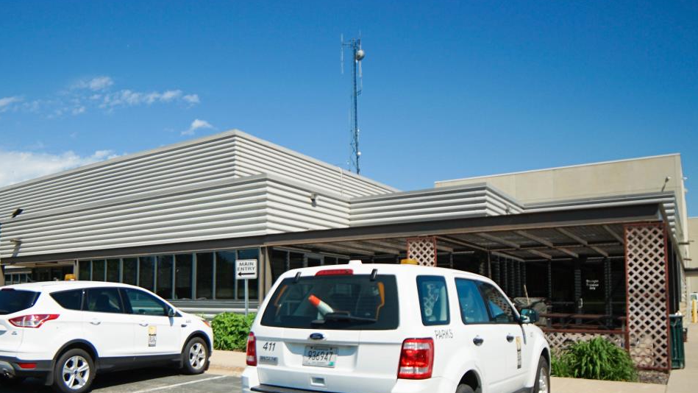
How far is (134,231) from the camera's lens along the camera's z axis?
22.4m

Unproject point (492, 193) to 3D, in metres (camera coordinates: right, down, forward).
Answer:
(4.52, 0.00, 21.10)

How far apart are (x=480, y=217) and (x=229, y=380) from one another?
6482 millimetres

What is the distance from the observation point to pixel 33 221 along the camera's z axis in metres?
26.6

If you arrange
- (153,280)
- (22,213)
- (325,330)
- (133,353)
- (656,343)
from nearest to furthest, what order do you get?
1. (325,330)
2. (133,353)
3. (656,343)
4. (153,280)
5. (22,213)

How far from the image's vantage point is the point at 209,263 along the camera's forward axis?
19.3 metres

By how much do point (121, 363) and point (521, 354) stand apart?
20.3ft

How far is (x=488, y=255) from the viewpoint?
68.4 ft

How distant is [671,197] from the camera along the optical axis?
16.7 meters

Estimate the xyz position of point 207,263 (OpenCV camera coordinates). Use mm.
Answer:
(-4713, 2206, 19413)

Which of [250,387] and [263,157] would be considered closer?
[250,387]

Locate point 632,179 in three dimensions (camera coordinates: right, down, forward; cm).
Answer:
(1575, -73, 3806)

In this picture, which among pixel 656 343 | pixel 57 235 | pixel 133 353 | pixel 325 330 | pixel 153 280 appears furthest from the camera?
pixel 57 235

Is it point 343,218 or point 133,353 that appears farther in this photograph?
point 343,218

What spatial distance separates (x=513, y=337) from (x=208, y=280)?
14005mm

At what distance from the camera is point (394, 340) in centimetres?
499

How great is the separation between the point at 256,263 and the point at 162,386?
533cm

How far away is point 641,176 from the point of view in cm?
3798

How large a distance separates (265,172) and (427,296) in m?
18.8

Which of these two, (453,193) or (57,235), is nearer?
(453,193)

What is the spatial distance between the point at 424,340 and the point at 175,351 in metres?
6.88

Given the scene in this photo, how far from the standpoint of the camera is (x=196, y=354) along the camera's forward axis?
11.1m

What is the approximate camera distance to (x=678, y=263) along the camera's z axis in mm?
25500
